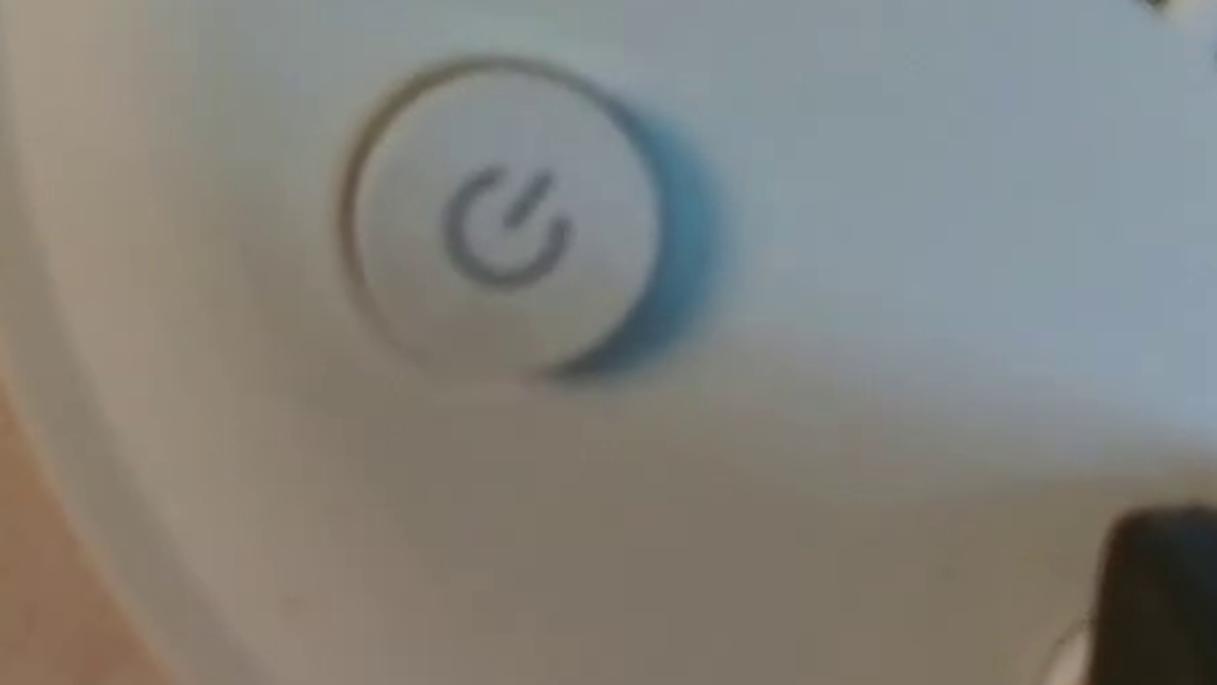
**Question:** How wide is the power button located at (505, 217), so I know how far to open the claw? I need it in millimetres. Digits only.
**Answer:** 15

